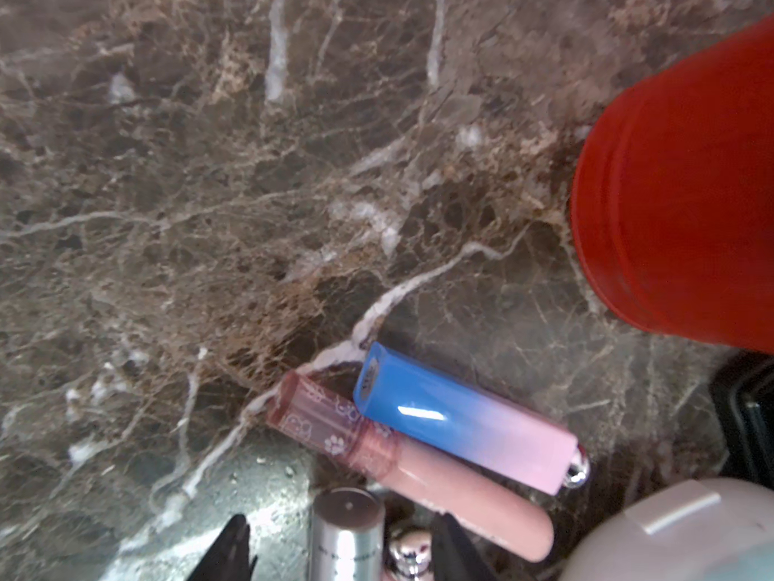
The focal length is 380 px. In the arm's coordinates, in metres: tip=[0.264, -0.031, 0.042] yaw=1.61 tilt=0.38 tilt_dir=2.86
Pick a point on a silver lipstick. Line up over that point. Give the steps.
Silver lipstick: pixel (345, 534)
Where the gripper would land: (334, 459)
Offset right in the picture ≈ 0.002 m
Offset up in the picture ≈ -0.019 m
Picture right, in the arm's axes = (cos(yaw), sin(yaw)) = (cos(1.61), sin(1.61)) = (-0.039, 0.999)
Picture up, in the arm's axes = (-sin(yaw), cos(yaw)) = (-0.999, -0.039)
Move = offset right × picture right + offset up × picture up = 0.002 × (-0.039, 0.999) + (-0.019) × (-0.999, -0.039) = (0.019, 0.003) m
New position = tip + move = (0.264, -0.031) + (0.019, 0.003) = (0.283, -0.028) m
Length of the move = √(0.019² + 0.003²) = 0.019 m
Lined up before the move (within 0.02 m)? 0.019 < 0.02, so yes
